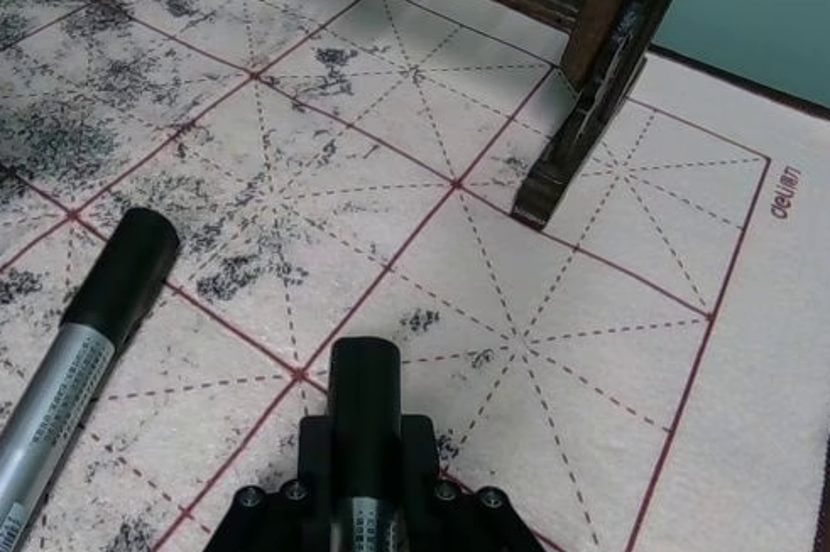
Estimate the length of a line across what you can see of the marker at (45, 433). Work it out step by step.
True span ~ 1.6 cm
Edge pixels: (11, 415), (67, 446)
Span in the image = sqrt((67 - 11)**2 + (446 - 415)**2) = 64 px
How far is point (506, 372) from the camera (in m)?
0.20
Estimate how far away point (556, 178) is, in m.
0.23
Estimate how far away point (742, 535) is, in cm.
17.4
